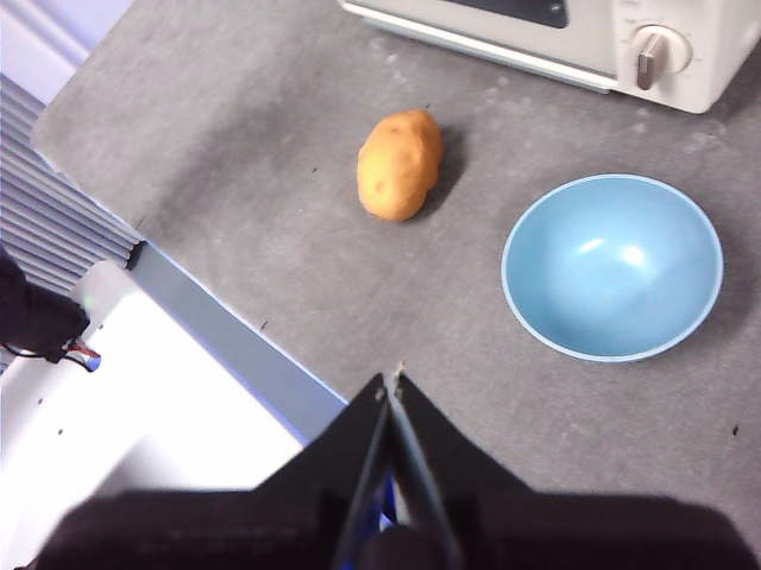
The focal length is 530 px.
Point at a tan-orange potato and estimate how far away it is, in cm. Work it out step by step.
Pixel: (398, 163)
Opposite edges: (399, 112), (399, 220)
Apparent size = 220 − 112 = 108 px
Physical size ≈ 8.8 cm
Depth = focal length × physical size ÷ apparent size = 530 × 8.8 ÷ 108 = 43.2 cm
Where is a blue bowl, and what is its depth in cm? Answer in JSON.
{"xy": [612, 264], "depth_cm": 37.1}
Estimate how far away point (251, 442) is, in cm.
43.3
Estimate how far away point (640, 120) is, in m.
0.41
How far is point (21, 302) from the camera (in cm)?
48.5
